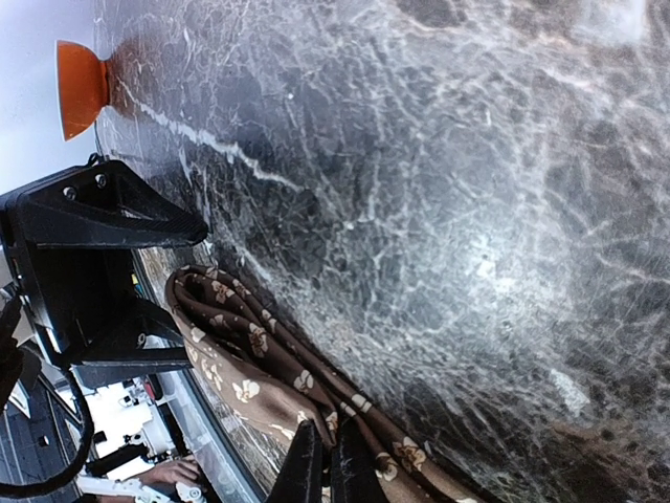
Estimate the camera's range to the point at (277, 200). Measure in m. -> 0.093
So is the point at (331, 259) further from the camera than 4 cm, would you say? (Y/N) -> Y
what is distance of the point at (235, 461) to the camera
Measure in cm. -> 27.0
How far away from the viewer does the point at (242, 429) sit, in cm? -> 20.7
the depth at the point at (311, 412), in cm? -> 8.7
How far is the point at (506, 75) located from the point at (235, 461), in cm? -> 32.5
